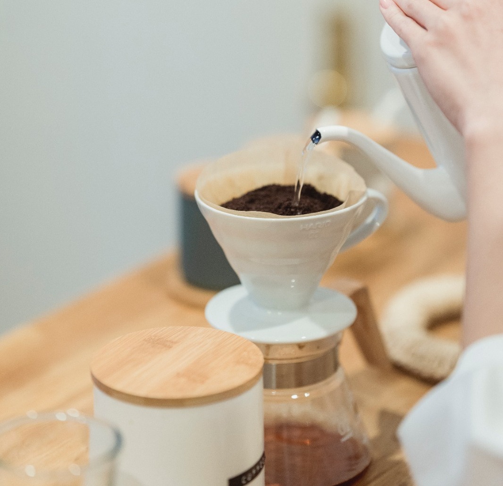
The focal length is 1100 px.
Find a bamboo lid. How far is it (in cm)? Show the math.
Position in the image: (177, 366)
Edges: (91, 370), (263, 364)
Size in pixels = √((263 − 91)² + (370 − 364)²) = 172 px
Physical size ≈ 10.2 cm
Distance from the camera = focal length × physical size / size in pixels = 1100 × 10.2 / 172 = 65.2 cm
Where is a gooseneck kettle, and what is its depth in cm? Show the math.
Position in the image: (434, 133)
Edges: (381, 31), (449, 220)
Size in pixels = √((449 − 381)² + (220 − 31)²) = 201 px
Physical size ≈ 13.7 cm
Distance from the camera = focal length × physical size / size in pixels = 1100 × 13.7 / 201 = 75.0 cm
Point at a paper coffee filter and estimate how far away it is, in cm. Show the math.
Position in the image: (277, 171)
Edges: (198, 177), (361, 177)
Size in pixels = 361 − 198 = 163 px
Physical size ≈ 11.5 cm
Distance from the camera = focal length × physical size / size in pixels = 1100 × 11.5 / 163 = 77.6 cm
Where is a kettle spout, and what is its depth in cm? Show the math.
Position in the image: (404, 173)
Edges: (322, 127), (465, 211)
Size in pixels = √((465 − 322)² + (211 − 127)²) = 166 px
Physical size ≈ 11.5 cm
Distance from the camera = focal length × physical size / size in pixels = 1100 × 11.5 / 166 = 76.2 cm
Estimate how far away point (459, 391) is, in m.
0.602
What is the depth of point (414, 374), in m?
0.912
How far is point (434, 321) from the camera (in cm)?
101.2
